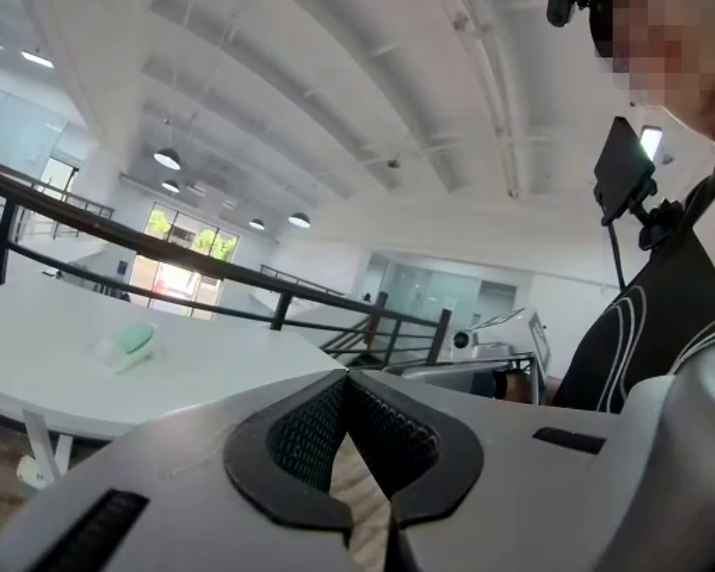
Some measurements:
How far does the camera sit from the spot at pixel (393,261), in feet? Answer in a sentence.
The spot at pixel (393,261) sits 21.7 feet from the camera.
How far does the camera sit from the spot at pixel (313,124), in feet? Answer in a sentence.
The spot at pixel (313,124) sits 10.7 feet from the camera.
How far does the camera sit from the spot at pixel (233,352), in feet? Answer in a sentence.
The spot at pixel (233,352) sits 2.2 feet from the camera.
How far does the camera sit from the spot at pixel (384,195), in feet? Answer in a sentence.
The spot at pixel (384,195) sits 16.5 feet from the camera.
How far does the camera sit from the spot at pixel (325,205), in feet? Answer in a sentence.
The spot at pixel (325,205) sits 20.4 feet from the camera.
